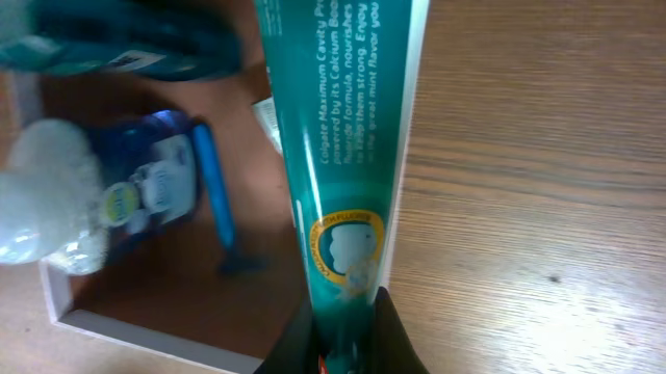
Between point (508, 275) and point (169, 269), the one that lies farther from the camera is point (169, 269).
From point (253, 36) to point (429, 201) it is 160 mm.
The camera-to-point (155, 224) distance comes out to 211 mm.
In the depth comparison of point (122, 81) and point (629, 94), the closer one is point (629, 94).
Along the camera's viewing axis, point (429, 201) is 225 mm out.
